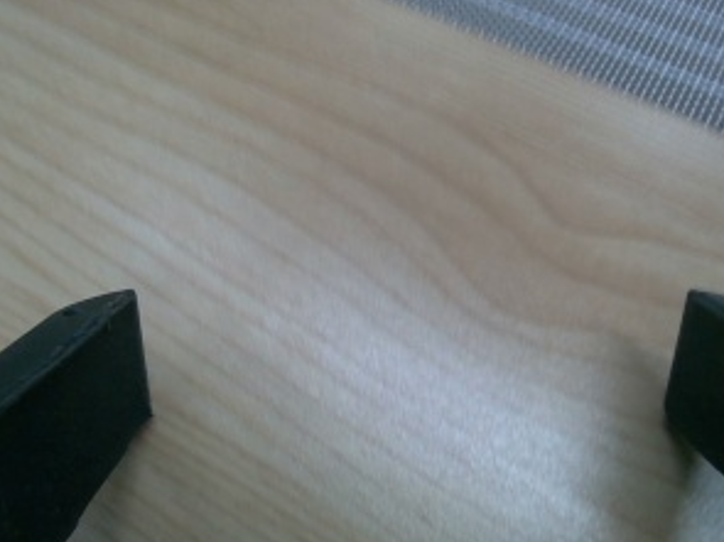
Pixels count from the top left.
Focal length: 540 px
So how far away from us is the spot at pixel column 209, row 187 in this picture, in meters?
I'd say 0.119m.

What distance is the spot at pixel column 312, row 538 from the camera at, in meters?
It's roughly 0.087m from the lens.

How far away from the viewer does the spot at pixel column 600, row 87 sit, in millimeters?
The camera is 133mm from the spot at pixel column 600, row 87.

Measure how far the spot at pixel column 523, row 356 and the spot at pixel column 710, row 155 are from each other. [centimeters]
It's about 6.9cm.

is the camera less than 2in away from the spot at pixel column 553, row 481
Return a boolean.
false

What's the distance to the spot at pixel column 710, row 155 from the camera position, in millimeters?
Roughly 123mm from the viewpoint.

